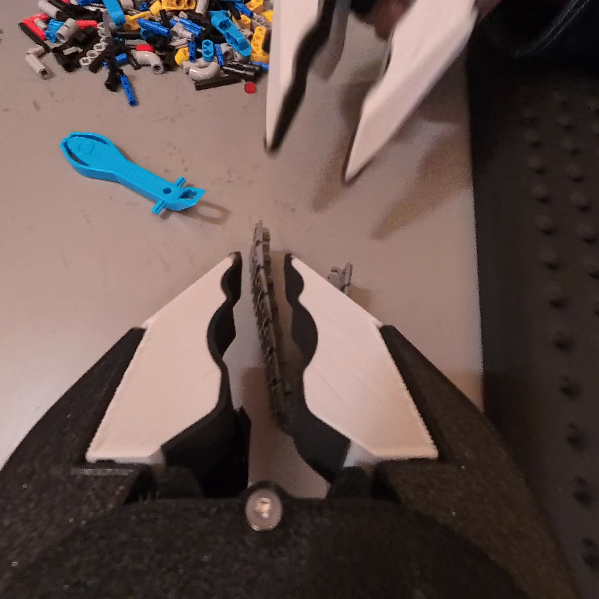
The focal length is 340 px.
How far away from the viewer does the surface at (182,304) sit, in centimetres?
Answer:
10.0 cm
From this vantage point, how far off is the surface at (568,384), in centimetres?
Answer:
16.9 cm
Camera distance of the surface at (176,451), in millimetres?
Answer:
63 mm
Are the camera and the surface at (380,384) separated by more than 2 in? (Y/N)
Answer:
Y
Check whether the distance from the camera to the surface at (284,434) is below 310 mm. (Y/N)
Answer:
Y
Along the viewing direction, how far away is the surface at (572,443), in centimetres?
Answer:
16.0 cm
